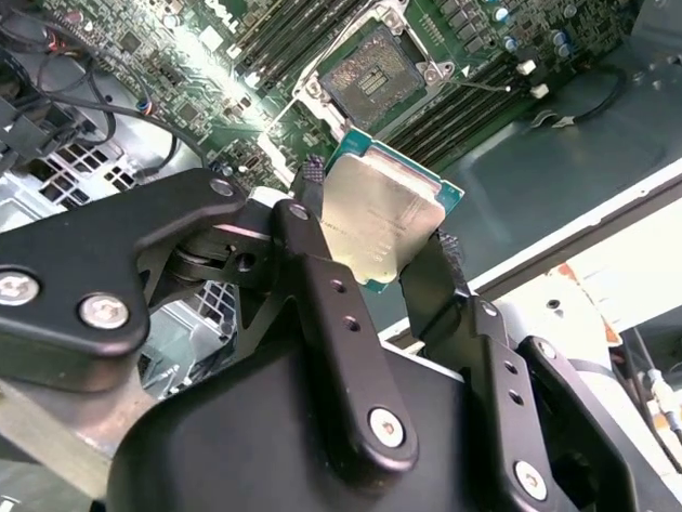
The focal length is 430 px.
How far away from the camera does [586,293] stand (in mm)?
430

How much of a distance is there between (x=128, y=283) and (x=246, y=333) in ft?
0.13

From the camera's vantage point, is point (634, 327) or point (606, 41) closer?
point (606, 41)

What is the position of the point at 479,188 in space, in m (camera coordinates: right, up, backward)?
(0.096, 0.047, -0.300)

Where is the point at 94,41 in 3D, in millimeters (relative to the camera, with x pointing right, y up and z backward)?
(-174, 152, -299)

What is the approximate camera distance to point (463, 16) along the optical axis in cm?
27.9

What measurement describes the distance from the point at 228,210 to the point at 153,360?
0.984 feet

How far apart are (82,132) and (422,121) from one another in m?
0.27

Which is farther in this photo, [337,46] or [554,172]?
[337,46]

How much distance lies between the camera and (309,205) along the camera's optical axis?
0.13m

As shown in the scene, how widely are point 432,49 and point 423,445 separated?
28.9cm

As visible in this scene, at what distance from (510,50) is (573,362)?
0.25 m

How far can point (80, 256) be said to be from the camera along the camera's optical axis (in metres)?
0.07

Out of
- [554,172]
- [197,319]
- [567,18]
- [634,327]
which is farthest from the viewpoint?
[634,327]

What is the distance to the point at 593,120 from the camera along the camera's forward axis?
0.26 m

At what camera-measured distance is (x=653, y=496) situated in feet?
0.26

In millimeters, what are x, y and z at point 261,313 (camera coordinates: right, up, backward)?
(-18, -13, -99)

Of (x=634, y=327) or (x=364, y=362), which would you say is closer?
(x=364, y=362)

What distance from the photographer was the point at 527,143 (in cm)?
29.9

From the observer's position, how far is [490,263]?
0.23m

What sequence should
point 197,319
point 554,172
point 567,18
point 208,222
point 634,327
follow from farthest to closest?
1. point 634,327
2. point 197,319
3. point 567,18
4. point 554,172
5. point 208,222

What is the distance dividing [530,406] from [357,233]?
0.269ft

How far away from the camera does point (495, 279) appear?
0.729 feet
